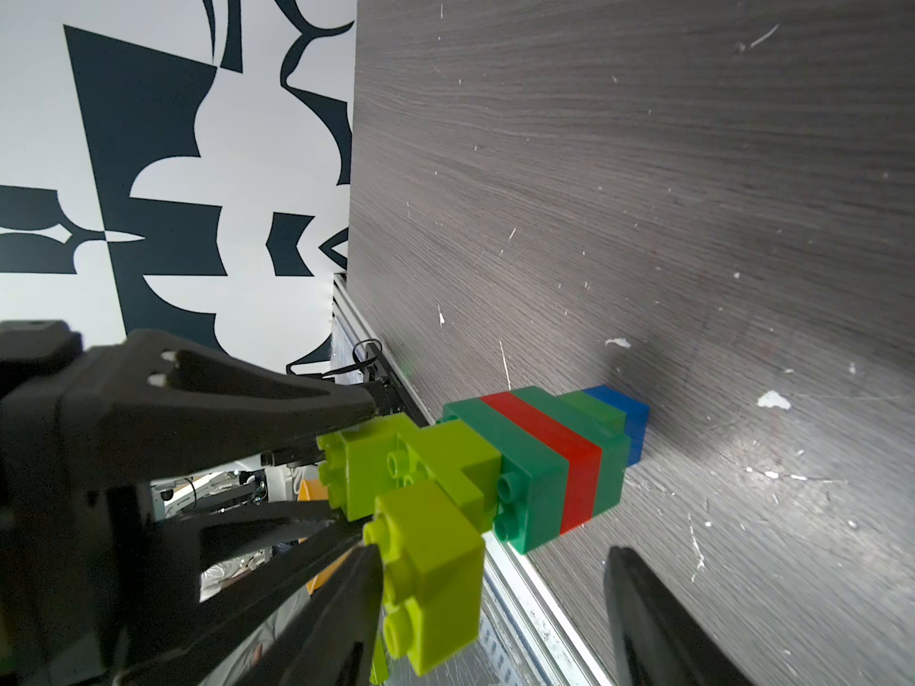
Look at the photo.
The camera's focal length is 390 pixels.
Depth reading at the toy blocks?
13.9 centimetres
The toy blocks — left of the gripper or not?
no
